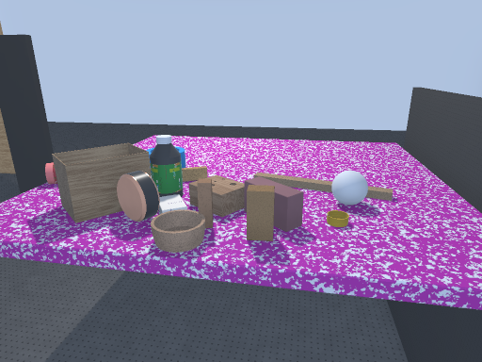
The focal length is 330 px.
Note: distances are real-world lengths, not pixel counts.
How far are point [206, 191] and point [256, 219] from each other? 0.093 meters.
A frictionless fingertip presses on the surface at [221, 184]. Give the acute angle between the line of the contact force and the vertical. 0°.
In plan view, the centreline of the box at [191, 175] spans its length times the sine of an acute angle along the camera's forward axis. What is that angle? 17°.
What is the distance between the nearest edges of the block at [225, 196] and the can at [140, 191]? 0.082 meters.
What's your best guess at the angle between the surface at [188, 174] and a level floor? 90°.
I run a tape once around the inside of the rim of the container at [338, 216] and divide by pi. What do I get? 0.034 meters.
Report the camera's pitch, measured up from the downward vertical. 71°.
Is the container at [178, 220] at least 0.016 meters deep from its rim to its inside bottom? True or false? True.
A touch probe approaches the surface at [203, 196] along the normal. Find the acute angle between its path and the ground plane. 0°.
